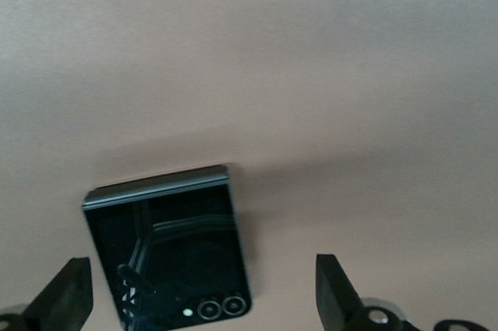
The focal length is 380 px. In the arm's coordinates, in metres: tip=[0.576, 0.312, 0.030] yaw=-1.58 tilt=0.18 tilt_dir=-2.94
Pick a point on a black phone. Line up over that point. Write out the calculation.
Black phone: at (164, 230)
Where the gripper would land: (206, 234)
Offset right in the image ≈ -0.020 m
Offset up in the image ≈ 0.004 m
Image right, in the arm's axes = (cos(yaw), sin(yaw)) = (cos(-1.58), sin(-1.58)) = (-0.009, -1.000)
Image up, in the arm's axes = (-sin(yaw), cos(yaw)) = (1.000, -0.009)
Move = offset right * image right + offset up * image up = -0.020 * (-0.009, -1.000) + 0.004 * (1.000, -0.009) = (0.004, 0.020) m
Target = tip + move = (0.576, 0.312) + (0.004, 0.020) = (0.580, 0.332) m
Distance to move = sqrt(0.004^2 + 0.020^2) = 0.02040 m
Lined up already (within 0.02 m)? 0.02040 >= 0.02, so no
